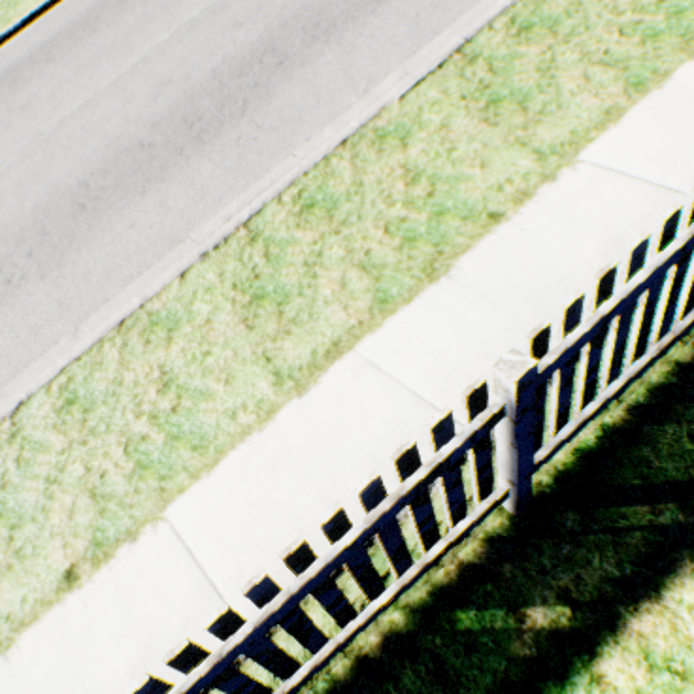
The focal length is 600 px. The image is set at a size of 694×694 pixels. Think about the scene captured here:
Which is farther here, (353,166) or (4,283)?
(4,283)

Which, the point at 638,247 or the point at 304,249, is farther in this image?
the point at 304,249

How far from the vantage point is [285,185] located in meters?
5.85

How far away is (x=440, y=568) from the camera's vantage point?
3.36 m

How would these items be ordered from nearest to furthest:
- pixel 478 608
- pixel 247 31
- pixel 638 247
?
1. pixel 638 247
2. pixel 478 608
3. pixel 247 31

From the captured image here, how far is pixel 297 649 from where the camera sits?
10.2 feet

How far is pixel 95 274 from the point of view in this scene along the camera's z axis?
5971mm

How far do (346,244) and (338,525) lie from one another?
3152 mm

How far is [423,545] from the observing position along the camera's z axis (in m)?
3.06

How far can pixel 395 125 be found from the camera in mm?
5982

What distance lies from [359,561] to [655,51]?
497cm

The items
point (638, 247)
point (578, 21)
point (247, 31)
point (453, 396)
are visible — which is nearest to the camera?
point (638, 247)

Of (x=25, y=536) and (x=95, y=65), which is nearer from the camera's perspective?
(x=25, y=536)

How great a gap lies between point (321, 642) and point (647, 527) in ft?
5.88

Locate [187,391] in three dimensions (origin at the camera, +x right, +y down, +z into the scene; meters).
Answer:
(-1.24, 0.35, 4.51)

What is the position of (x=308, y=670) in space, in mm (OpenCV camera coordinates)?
(-193, 1633, 2848)

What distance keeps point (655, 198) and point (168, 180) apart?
15.0 ft

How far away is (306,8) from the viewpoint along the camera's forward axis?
27.1 feet

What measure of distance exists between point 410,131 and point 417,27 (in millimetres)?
2001

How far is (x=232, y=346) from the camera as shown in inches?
185

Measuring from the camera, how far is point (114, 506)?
156 inches

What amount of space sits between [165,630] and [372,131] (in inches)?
186

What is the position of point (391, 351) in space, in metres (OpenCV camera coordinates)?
(0.28, 0.06, 4.31)
